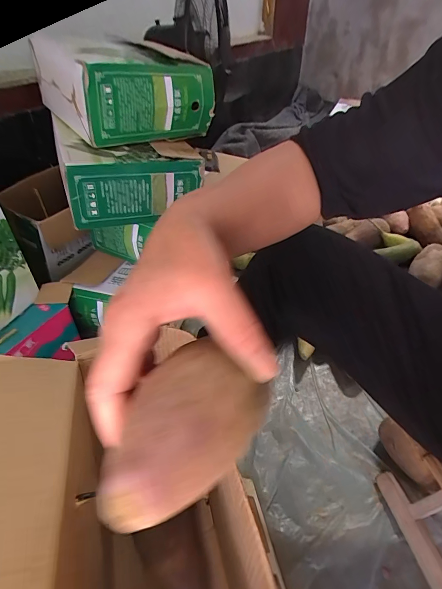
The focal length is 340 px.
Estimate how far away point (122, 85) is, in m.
0.649
